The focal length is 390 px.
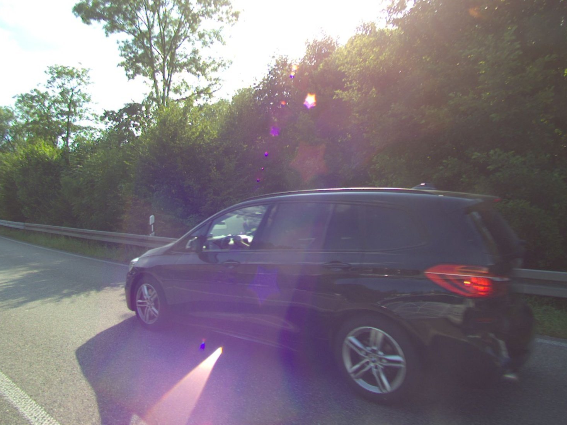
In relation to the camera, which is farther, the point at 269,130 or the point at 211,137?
the point at 269,130

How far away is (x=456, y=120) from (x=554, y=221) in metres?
5.50

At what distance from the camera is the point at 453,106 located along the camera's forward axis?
8021 mm

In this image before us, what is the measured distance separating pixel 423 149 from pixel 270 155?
222 inches

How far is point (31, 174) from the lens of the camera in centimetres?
1924

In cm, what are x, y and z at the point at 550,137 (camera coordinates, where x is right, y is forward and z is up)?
(465, 725, 128)

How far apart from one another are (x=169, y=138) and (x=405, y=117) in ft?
22.6

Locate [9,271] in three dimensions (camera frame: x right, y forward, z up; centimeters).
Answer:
(-649, 856, -137)

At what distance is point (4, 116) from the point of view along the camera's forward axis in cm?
4599

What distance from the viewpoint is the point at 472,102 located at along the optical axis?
7.82m

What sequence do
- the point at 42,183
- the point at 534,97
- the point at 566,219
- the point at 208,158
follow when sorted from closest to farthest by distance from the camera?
1. the point at 566,219
2. the point at 534,97
3. the point at 208,158
4. the point at 42,183

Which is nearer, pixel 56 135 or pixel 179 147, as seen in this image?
pixel 179 147

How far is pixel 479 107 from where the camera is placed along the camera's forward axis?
7819 millimetres

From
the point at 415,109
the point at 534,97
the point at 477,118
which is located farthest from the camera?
the point at 415,109

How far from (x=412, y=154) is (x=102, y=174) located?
38.4ft

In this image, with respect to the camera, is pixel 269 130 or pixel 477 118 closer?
pixel 477 118

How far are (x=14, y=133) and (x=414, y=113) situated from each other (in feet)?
174

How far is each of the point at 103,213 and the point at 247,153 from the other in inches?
253

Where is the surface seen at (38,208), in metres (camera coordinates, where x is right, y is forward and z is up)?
(-12.18, 18.05, 0.17)

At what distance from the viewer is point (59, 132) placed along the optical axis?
3716 cm

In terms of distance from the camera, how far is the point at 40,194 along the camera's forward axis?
1995cm

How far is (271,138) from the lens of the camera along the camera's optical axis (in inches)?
575

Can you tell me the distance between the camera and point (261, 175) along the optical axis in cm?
1499
